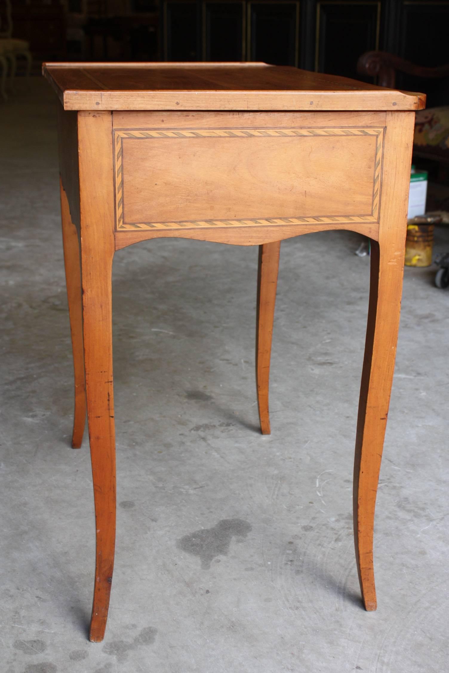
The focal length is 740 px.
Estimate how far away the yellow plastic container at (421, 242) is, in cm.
300.4
